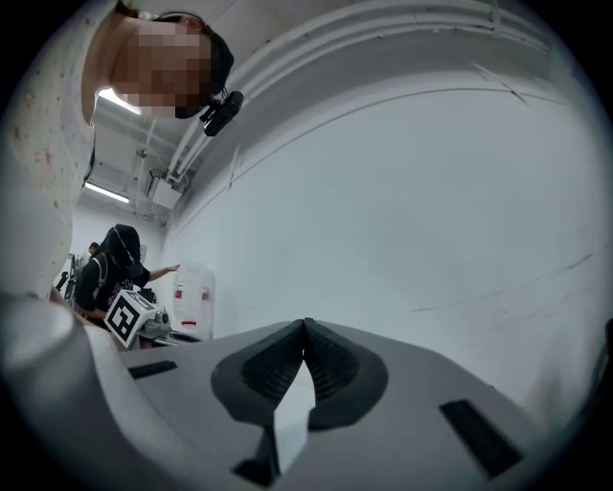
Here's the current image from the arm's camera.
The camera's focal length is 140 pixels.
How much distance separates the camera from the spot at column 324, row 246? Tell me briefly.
Roughly 579 millimeters from the viewpoint.
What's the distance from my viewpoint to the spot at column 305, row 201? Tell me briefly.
693 millimeters from the camera.
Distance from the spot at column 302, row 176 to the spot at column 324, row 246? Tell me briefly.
Estimated: 429 millimeters.
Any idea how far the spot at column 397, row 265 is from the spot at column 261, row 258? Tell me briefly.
Around 627 millimeters.
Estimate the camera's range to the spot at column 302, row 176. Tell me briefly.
Roughly 750 millimeters from the viewpoint.
